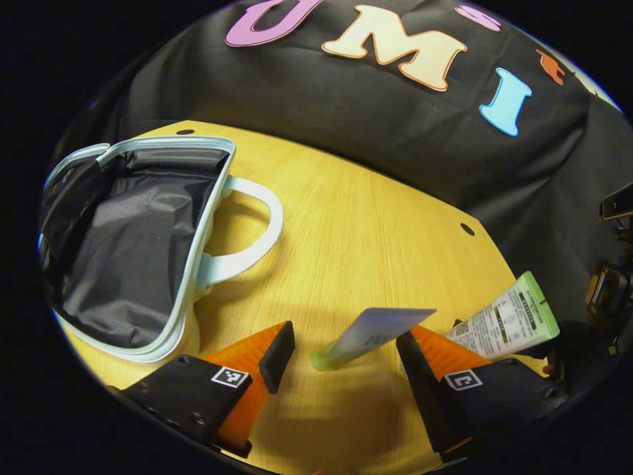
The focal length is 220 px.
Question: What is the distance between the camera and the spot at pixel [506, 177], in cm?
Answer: 43.2

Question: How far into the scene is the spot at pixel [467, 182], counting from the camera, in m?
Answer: 0.485

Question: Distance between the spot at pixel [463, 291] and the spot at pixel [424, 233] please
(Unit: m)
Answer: 0.147

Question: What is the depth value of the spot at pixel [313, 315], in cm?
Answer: 18.6

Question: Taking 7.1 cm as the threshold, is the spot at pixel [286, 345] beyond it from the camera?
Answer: Yes

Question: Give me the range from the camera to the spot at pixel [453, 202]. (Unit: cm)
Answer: 54.5

